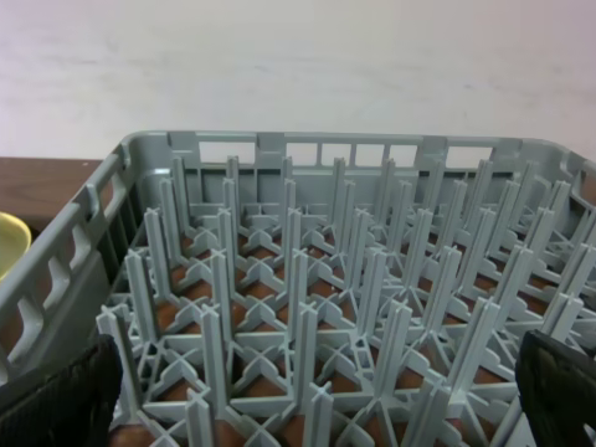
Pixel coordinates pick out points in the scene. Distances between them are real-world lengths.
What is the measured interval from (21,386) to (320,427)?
0.155 m

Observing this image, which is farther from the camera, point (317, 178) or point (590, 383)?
point (317, 178)

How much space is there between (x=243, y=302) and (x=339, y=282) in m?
0.087

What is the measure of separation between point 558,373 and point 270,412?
8.41 inches

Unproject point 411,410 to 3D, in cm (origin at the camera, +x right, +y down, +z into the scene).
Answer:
(7.3, 11.9, 25.4)

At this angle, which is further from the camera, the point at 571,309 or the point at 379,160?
the point at 379,160

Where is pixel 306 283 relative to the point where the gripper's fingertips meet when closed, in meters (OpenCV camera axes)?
(0.003, 0.006, 0.180)

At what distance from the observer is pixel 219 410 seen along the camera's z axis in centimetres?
25.2

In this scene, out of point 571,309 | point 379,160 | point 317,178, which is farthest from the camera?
point 379,160

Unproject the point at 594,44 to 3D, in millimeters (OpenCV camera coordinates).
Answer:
(407, -246, 533)

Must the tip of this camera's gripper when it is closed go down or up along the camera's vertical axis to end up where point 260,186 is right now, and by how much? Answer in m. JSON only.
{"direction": "up", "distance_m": 0.076}

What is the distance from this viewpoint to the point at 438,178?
1.513 feet

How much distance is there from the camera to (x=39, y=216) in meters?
0.457

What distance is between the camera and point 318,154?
47.2cm

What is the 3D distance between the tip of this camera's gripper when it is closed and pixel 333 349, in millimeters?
211

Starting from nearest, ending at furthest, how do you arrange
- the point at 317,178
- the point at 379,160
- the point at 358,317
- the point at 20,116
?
1. the point at 358,317
2. the point at 317,178
3. the point at 379,160
4. the point at 20,116

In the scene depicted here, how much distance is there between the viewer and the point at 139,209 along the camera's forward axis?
0.429 m

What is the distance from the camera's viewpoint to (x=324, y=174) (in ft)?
1.514

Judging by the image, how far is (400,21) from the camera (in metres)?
0.517

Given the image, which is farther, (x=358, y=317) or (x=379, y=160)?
(x=379, y=160)

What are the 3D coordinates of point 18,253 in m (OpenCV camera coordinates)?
(-0.261, 0.028, 0.381)

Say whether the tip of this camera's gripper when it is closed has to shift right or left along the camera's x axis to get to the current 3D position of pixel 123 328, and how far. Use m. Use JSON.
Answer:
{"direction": "left", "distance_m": 0.104}

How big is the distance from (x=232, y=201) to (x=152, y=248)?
102mm

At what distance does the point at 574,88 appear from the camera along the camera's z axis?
1.844ft

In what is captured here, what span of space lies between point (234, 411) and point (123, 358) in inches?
2.92

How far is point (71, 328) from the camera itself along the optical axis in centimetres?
27.7

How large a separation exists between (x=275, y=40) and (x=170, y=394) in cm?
44.1
